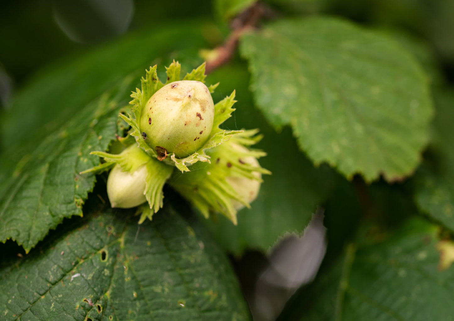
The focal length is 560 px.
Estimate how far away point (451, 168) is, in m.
0.206
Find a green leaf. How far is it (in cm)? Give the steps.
Location: (342, 94)
Edges: (247, 34), (423, 148)
Size in pixels = sqrt((423 - 247)^2 + (148 - 34)^2) = 210 px
Real size ≈ 6.2 cm
Distance from the camera = focal length * real size / size in pixels = 560 * 6.2 / 210 = 16.5 cm
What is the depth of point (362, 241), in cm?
18.4
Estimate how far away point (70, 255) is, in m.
0.120
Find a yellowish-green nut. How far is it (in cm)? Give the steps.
Location: (178, 118)
Edges: (155, 149), (203, 84)
Size in pixels = sqrt((203 - 155)^2 + (149 - 84)^2) = 81 px
Real size ≈ 1.6 cm
Distance from the camera = focal length * real size / size in pixels = 560 * 1.6 / 81 = 11.1 cm
